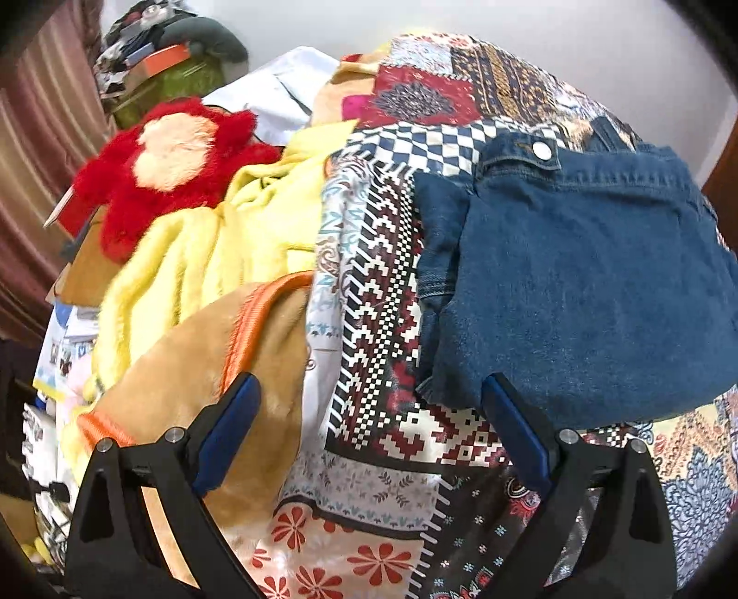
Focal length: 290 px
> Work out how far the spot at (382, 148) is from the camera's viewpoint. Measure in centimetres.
Its depth is about 22.1cm.
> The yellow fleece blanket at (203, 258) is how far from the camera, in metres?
Estimated at 0.153m.
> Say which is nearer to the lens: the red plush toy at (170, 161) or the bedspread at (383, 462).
The bedspread is closest.
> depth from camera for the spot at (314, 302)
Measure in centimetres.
16.2cm from the camera.
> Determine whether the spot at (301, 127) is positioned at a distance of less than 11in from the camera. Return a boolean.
False
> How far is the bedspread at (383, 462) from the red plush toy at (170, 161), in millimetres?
Roughly 382mm in a straight line.
